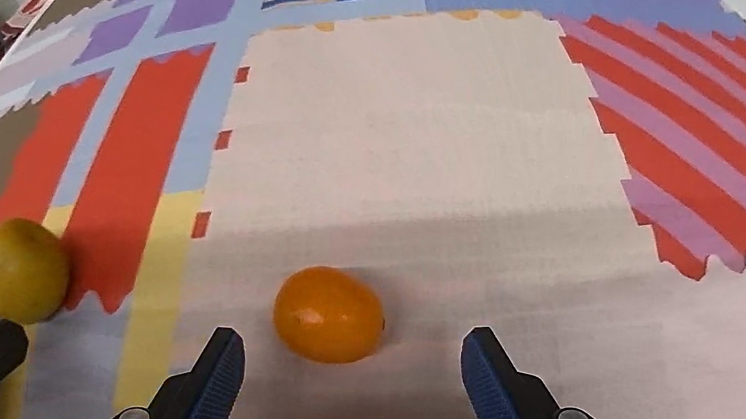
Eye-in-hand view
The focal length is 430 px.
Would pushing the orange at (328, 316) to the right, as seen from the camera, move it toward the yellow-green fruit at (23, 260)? no
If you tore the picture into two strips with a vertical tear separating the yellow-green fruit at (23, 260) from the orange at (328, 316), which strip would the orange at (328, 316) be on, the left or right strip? right
